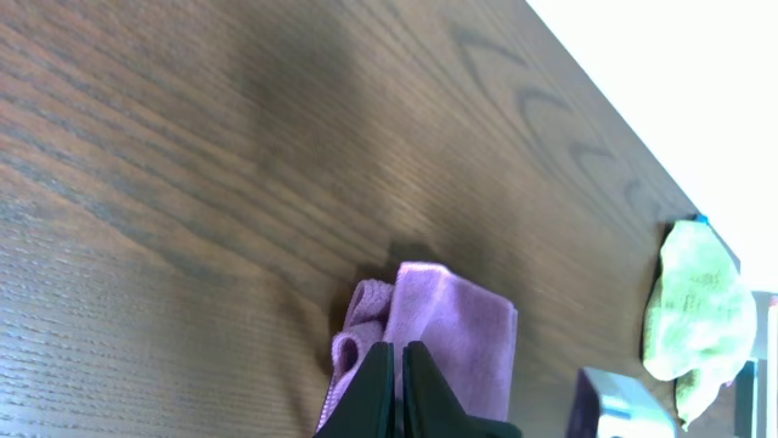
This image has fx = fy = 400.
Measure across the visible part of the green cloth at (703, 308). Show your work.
Actual span ≈ 26.4 cm
Edge pixels: (678, 414), (720, 242)
Apparent span = √((720 − 678)² + (414 − 242)²) = 177 px
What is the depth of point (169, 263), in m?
0.197
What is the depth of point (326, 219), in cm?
25.1
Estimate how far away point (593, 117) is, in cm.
47.1
